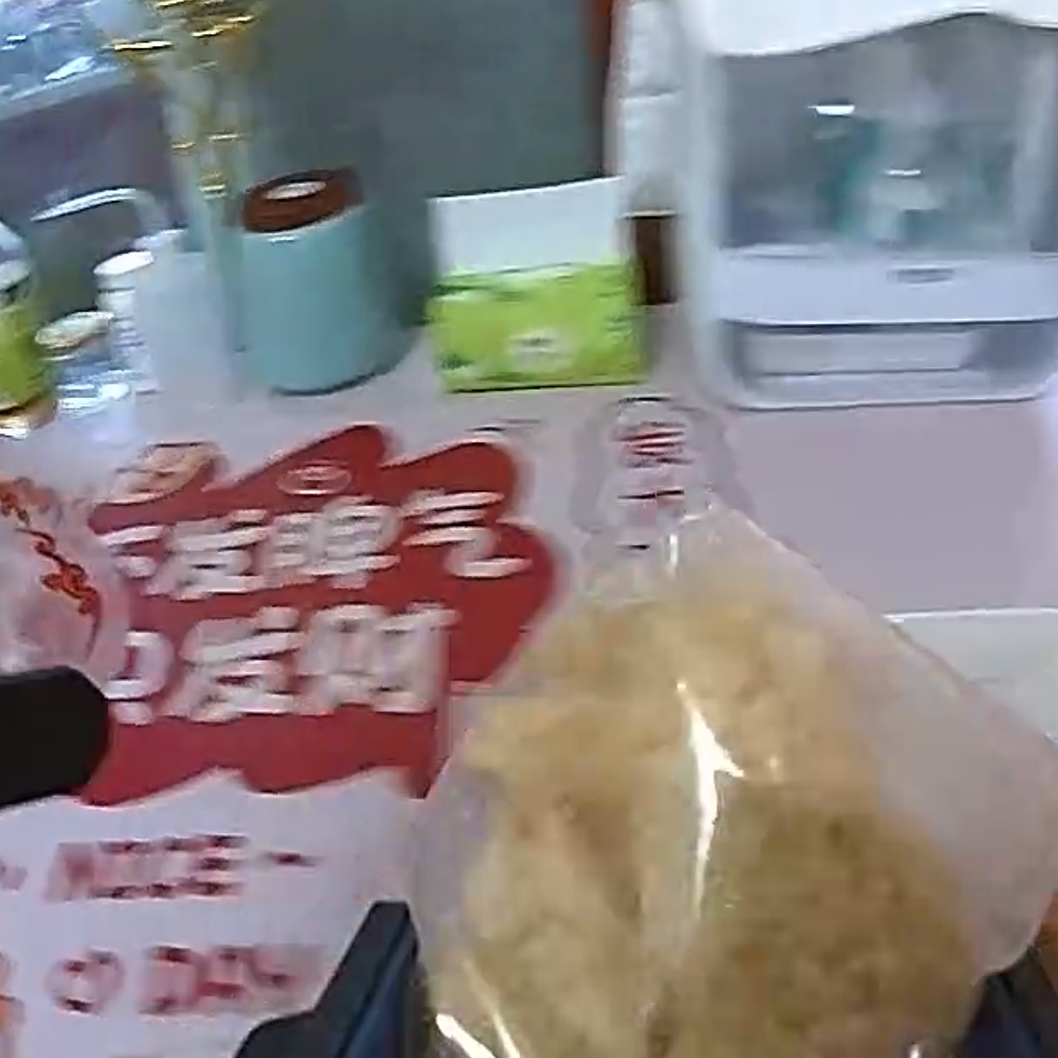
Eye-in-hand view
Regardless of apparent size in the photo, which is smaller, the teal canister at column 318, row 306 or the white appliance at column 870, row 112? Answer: the teal canister
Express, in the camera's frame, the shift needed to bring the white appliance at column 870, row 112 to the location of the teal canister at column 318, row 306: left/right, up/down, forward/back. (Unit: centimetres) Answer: left by 34.1 centimetres, down by 7.2 centimetres and forward by 11.2 centimetres
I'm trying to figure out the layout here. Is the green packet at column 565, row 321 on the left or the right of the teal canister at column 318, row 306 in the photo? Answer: right
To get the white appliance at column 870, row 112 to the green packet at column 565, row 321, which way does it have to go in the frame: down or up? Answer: down
